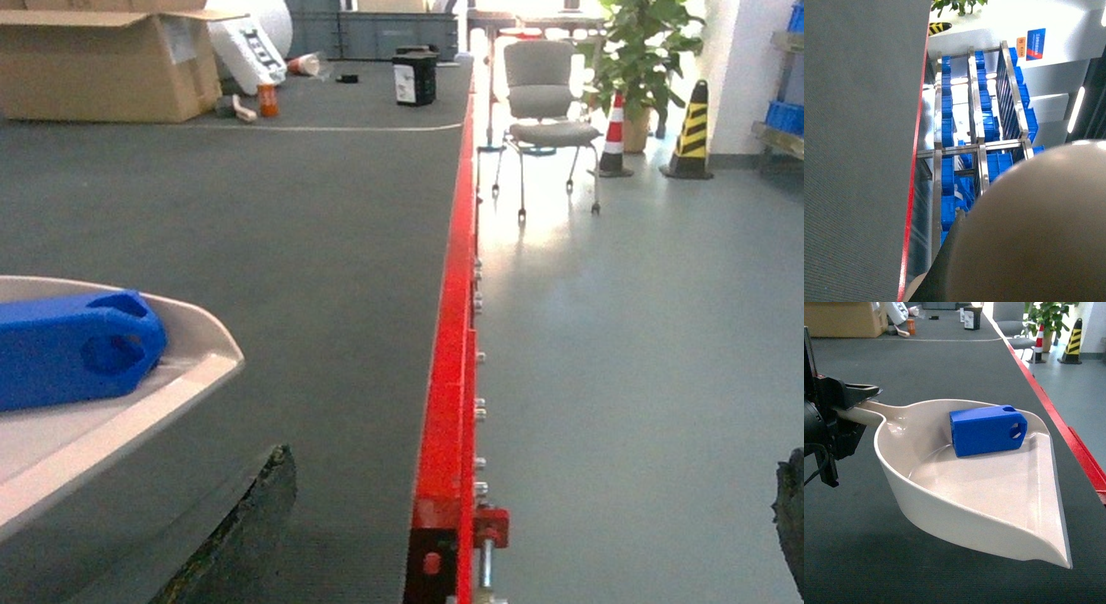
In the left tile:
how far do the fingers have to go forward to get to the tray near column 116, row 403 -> 0.15 m
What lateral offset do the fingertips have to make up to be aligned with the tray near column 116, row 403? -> 0.19 m to the left
